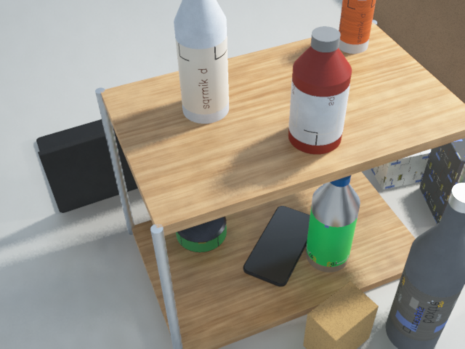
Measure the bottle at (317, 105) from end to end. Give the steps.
Actual size ≈ 15.0 cm
Endpoints: (311, 154), (327, 26)
Size in pixels = √((327 − 311)² + (154 − 26)²) = 129 px
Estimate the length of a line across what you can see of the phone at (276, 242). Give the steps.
Actual size ≈ 7.4 cm
Endpoints: (261, 235), (300, 255)
Size in pixels = √((300 − 261)² + (255 − 235)²) = 44 px
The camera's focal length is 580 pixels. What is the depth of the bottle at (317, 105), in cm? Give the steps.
Depth = focal length × actual size ÷ size in pixels = 580 × 15.0 ÷ 129 = 67.4 cm
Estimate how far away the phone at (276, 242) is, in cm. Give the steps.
Depth = focal length × actual size ÷ size in pixels = 580 × 7.4 ÷ 44 = 97.5 cm
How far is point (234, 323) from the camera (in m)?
0.852
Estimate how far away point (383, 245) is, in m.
0.947
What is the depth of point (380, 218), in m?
0.987
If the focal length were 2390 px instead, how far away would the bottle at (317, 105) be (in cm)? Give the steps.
Depth = focal length × actual size ÷ size in pixels = 2390 × 15.0 ÷ 129 = 277.9 cm
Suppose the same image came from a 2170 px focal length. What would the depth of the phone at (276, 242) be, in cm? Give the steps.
Depth = focal length × actual size ÷ size in pixels = 2170 × 7.4 ÷ 44 = 365.0 cm
